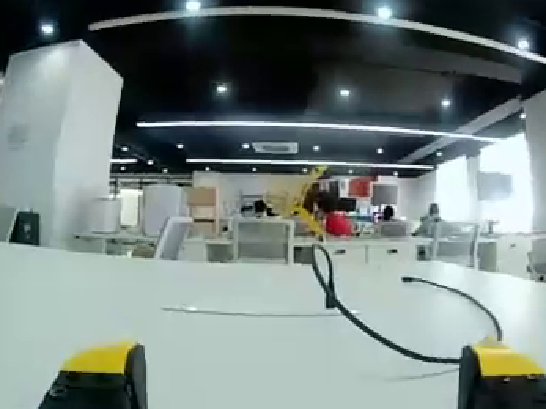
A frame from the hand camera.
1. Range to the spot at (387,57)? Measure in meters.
3.404
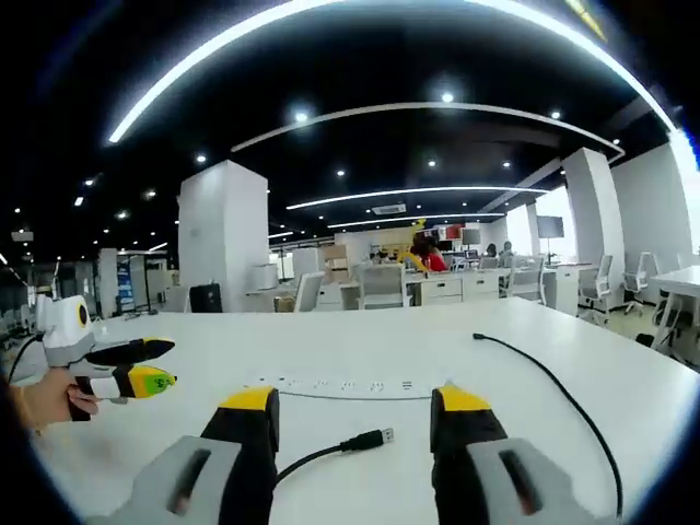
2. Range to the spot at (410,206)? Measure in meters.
5.658
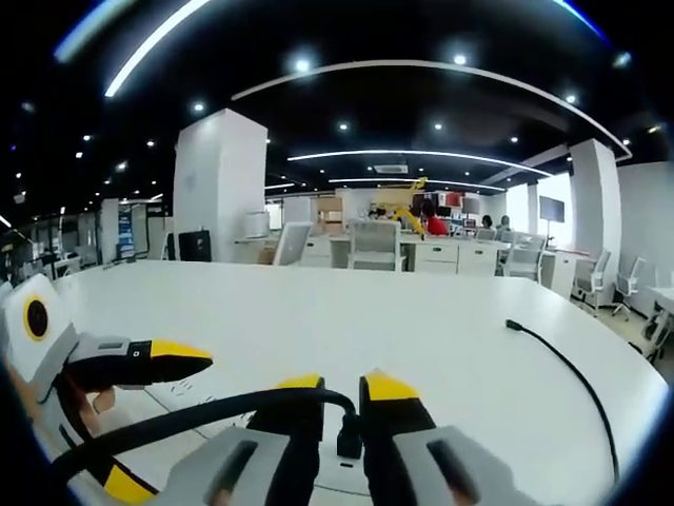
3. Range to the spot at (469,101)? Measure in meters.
2.207
